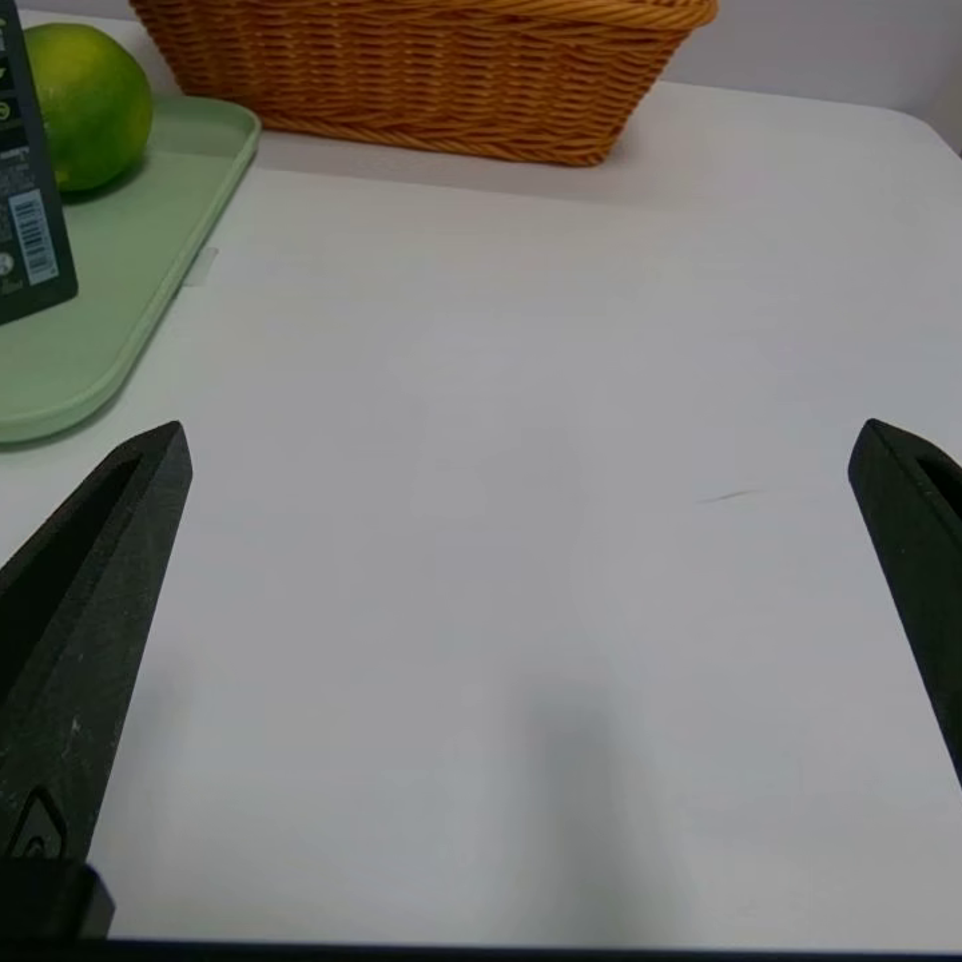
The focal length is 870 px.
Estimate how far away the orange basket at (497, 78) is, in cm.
43.5
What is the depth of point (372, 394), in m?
0.291
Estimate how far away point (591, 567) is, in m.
0.243
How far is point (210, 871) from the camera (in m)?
0.173
